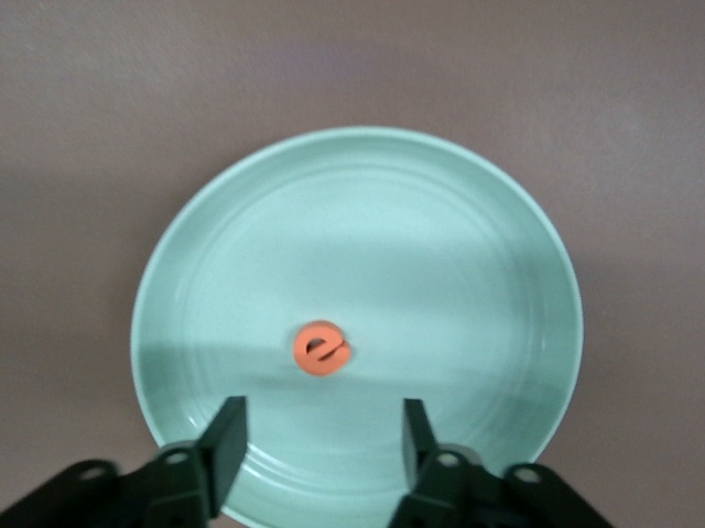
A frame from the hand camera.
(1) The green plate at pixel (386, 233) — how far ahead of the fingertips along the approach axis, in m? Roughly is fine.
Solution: 0.04 meters
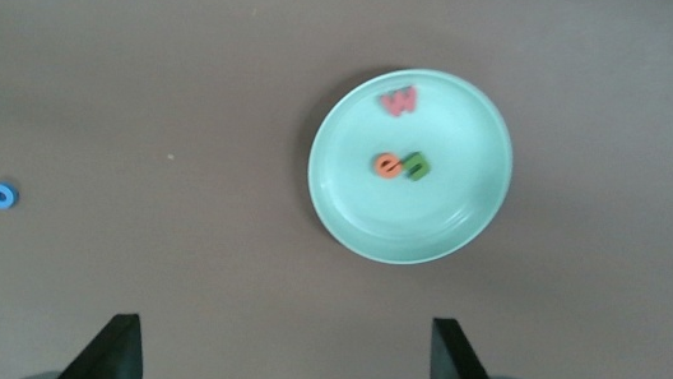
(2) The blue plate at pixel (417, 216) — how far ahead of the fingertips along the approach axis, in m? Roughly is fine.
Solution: 0.35 meters
